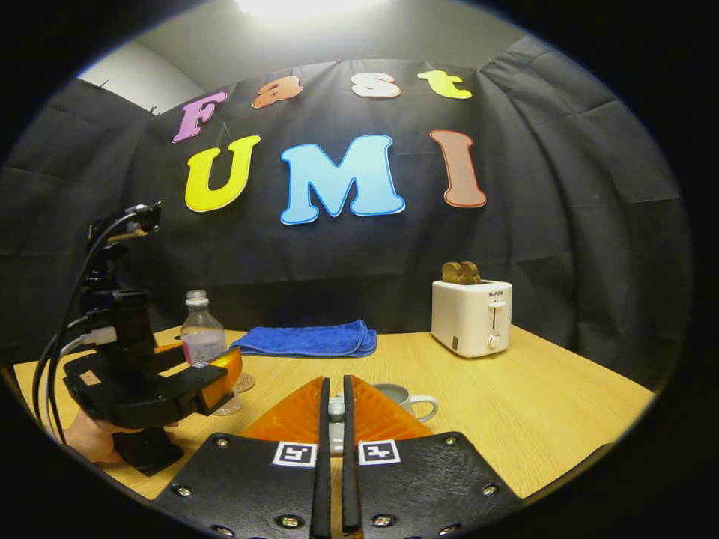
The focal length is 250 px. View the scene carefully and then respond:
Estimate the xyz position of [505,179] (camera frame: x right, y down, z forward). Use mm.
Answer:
(493, -336, 631)

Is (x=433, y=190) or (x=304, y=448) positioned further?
(x=433, y=190)

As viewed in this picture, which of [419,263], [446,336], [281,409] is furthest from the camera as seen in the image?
[419,263]

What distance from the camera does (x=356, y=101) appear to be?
65.1cm

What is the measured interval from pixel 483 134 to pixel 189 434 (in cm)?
112.4

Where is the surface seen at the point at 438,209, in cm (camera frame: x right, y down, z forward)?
(22.7, -19.3, 63.6)

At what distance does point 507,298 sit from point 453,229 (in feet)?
0.981

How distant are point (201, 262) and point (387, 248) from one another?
0.573 metres

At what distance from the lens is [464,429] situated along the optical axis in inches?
8.29

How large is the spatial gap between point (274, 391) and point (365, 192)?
0.583 metres

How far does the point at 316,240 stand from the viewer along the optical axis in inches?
25.08

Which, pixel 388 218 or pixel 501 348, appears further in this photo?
pixel 388 218

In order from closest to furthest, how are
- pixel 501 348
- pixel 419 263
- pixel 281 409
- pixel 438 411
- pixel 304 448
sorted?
1. pixel 304 448
2. pixel 281 409
3. pixel 438 411
4. pixel 501 348
5. pixel 419 263

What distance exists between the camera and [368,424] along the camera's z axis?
0.084 m

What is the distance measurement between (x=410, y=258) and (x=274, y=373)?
0.460 m

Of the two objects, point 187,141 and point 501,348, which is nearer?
point 501,348

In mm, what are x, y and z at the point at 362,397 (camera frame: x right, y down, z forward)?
(3, 76, 109)

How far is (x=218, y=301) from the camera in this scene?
65.1cm

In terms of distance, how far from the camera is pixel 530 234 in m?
0.609

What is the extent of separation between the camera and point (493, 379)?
1.063 feet

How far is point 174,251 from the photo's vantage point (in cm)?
63.5

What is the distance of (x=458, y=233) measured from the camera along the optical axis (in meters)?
0.636

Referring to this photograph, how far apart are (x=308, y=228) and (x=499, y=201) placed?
1.960 ft
